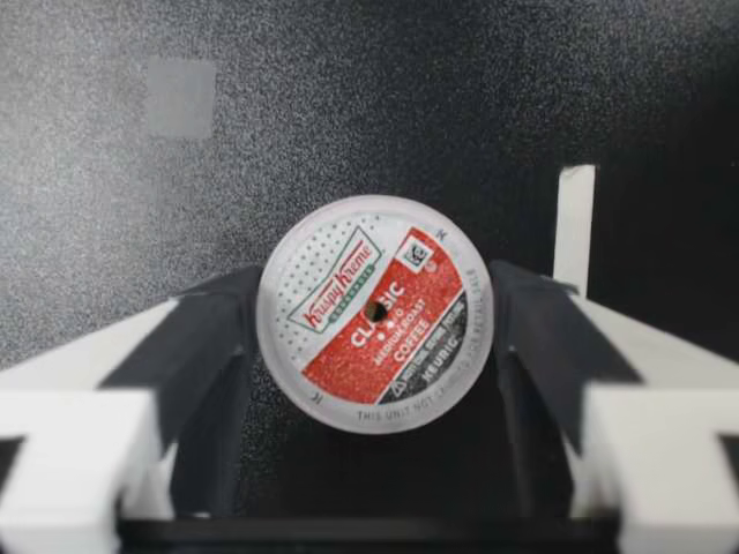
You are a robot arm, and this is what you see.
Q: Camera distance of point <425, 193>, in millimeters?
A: 194 mm.
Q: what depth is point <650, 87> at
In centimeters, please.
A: 19.3 cm.
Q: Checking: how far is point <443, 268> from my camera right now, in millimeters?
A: 124 mm.
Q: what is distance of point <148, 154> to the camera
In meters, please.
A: 0.195 m.
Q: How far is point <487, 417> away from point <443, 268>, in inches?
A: 3.2 in.
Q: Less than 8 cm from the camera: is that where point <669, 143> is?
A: No.
